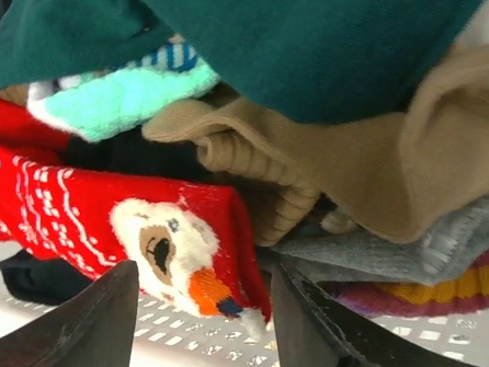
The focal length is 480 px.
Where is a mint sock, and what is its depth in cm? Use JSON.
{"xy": [115, 100], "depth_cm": 17.6}
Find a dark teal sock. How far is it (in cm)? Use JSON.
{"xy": [309, 22], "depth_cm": 12.3}
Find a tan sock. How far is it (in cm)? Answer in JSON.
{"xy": [417, 155], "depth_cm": 11.5}
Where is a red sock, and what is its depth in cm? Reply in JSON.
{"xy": [68, 216], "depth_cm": 18.5}
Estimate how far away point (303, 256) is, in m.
0.181
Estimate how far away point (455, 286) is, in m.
0.174
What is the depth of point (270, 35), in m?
0.128
